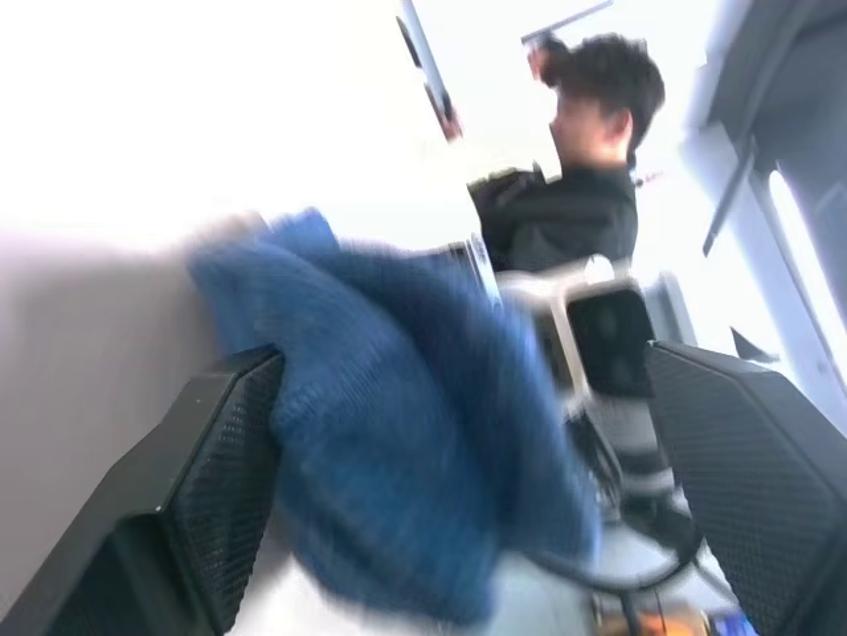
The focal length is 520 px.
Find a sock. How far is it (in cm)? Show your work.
Position in the image: (399, 437)
Edges: (283, 455), (541, 357)
Size in pixels = sqrt((541 - 283)**2 + (455 - 357)**2) = 276 px
True size ~ 5.1 cm
Depth = focal length * true size / size in pixels = 520 * 5.1 / 276 = 9.6 cm
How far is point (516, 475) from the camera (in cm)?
10.0
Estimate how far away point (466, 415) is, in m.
0.10
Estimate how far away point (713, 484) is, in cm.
7.7
